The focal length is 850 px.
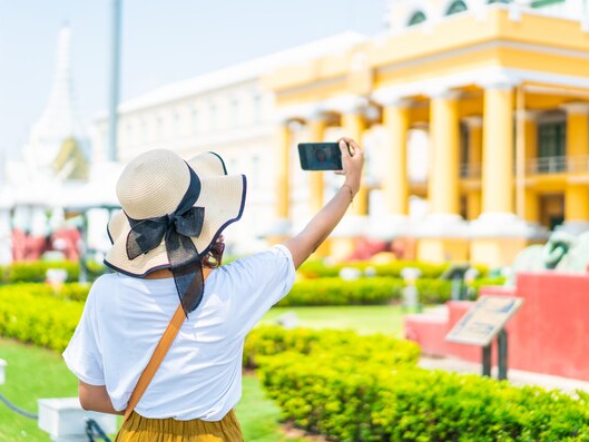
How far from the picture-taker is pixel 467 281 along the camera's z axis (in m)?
19.4

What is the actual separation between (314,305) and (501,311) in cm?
1145

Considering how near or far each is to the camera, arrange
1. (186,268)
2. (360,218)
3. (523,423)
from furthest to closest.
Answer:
(360,218), (523,423), (186,268)

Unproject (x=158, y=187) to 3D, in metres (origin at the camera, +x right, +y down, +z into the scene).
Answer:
(-0.37, -0.09, 2.33)

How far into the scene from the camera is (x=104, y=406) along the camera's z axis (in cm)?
252

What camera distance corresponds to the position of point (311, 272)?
21639mm

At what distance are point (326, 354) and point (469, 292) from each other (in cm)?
975

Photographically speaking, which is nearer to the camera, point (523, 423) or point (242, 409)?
point (523, 423)

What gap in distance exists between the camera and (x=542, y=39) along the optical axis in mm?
24080

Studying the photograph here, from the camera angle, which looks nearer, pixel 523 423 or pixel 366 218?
pixel 523 423

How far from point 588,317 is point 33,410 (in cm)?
536

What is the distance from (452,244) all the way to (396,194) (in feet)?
10.0

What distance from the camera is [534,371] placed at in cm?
920

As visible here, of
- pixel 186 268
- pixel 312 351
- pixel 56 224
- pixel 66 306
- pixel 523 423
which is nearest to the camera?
pixel 186 268

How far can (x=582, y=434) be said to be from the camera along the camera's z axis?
462cm

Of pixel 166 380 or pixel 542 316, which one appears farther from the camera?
pixel 542 316

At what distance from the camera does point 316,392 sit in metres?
5.91

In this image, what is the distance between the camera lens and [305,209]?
141ft

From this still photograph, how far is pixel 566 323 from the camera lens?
8.78m

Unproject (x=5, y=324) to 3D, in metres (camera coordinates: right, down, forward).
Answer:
(-3.79, 1.36, 11.16)

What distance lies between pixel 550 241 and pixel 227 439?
8.48 m

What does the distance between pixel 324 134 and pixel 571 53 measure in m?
10.9

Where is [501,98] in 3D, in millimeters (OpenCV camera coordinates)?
(5817, -3441, 24023)
